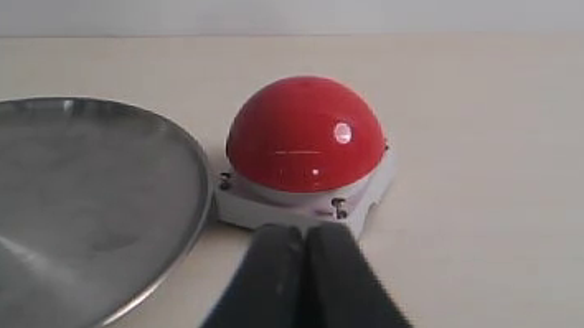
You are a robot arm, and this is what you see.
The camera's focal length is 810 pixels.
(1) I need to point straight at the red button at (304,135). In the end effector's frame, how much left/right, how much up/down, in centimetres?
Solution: right 1 cm; down 12 cm
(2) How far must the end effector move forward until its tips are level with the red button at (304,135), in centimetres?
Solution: around 31 cm
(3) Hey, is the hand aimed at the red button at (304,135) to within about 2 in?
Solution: nope
